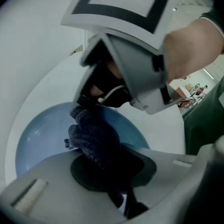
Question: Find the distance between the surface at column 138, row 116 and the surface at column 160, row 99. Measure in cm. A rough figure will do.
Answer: About 13 cm.

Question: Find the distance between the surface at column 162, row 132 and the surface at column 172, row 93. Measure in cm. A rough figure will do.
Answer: About 17 cm.

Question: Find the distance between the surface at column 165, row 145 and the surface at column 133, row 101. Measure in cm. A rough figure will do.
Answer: About 24 cm.

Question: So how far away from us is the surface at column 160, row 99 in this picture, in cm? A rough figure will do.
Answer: 9 cm.

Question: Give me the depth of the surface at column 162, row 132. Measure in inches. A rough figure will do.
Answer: 8 in.

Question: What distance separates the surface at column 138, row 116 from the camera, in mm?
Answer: Estimated at 208 mm.

